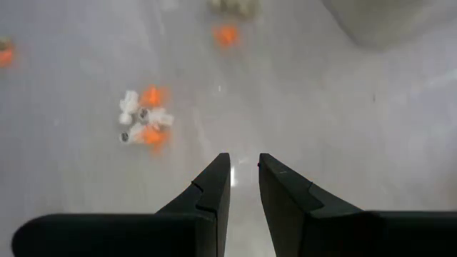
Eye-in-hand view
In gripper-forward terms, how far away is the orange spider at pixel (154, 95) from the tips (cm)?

13.7

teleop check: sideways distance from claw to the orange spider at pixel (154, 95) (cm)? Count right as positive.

-8.5

